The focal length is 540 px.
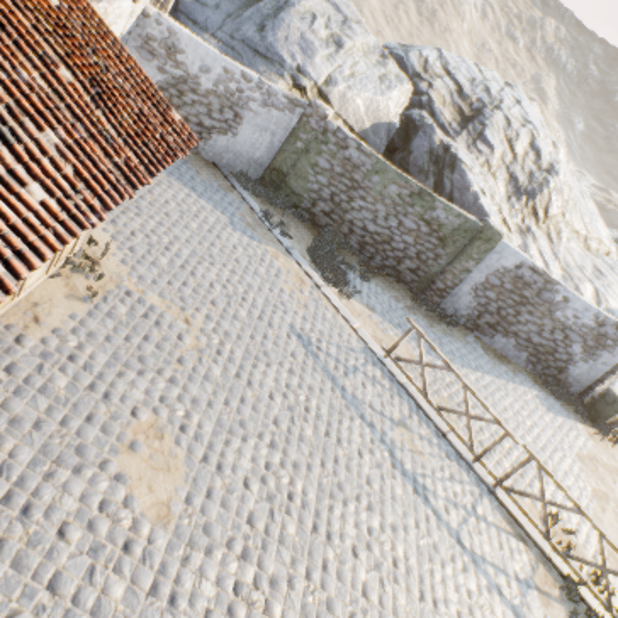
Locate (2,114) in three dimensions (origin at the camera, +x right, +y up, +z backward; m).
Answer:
(-3.12, 1.97, -5.08)

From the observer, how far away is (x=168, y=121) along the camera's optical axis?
8.05 metres

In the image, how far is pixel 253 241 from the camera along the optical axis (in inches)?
554

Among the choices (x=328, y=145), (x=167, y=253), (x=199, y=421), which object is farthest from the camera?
(x=328, y=145)

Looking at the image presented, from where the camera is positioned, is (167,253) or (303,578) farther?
(167,253)

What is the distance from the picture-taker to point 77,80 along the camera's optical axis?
6.49 m

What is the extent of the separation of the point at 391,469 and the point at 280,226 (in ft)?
24.5

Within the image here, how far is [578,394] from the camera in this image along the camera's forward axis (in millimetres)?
19042

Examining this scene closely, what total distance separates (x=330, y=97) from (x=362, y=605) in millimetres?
13630

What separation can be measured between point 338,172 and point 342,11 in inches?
319

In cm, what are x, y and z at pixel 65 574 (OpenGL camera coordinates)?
(-270, -286, -625)

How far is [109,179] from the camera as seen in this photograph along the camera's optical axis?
6.10 metres

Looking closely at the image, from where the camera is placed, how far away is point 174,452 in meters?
8.18

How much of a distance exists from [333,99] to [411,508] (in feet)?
39.5

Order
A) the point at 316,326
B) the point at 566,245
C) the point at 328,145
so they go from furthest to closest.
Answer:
the point at 566,245, the point at 328,145, the point at 316,326

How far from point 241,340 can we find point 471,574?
223 inches

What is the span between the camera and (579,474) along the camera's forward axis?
15580 millimetres

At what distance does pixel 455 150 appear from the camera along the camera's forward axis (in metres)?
19.1

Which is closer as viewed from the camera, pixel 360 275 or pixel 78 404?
pixel 78 404

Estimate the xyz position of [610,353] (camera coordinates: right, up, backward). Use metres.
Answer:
(9.35, -1.24, -18.13)

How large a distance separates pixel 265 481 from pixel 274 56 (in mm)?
12603

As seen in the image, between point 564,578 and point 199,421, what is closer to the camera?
point 199,421

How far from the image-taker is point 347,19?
1946cm
